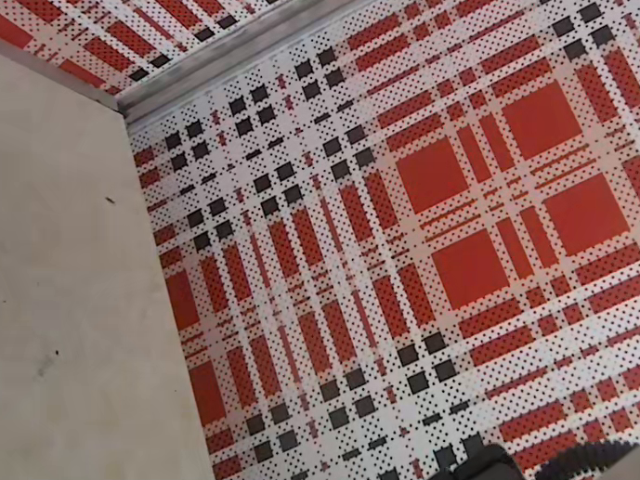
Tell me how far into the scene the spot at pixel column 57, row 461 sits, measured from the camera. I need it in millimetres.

537

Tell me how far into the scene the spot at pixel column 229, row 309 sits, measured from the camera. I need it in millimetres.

809

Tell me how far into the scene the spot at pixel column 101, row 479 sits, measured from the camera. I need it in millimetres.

569

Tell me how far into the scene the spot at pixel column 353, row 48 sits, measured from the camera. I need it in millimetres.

791

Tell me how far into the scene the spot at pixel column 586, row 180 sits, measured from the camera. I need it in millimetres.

665

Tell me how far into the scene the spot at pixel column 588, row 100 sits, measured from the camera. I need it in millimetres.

674

